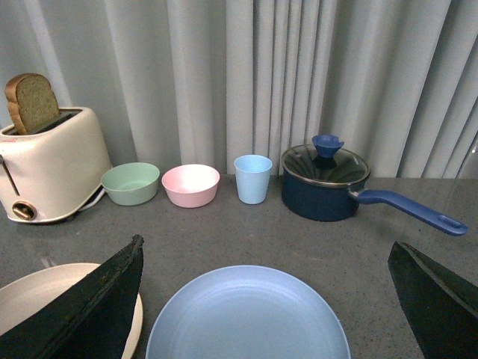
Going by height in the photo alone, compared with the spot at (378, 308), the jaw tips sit higher.
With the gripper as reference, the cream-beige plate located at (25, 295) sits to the left.
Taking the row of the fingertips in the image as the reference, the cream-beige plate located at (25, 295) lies below it.
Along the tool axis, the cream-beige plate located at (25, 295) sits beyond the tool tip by 19 cm.
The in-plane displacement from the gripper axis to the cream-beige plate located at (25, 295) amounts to 29 cm left and 26 cm down.
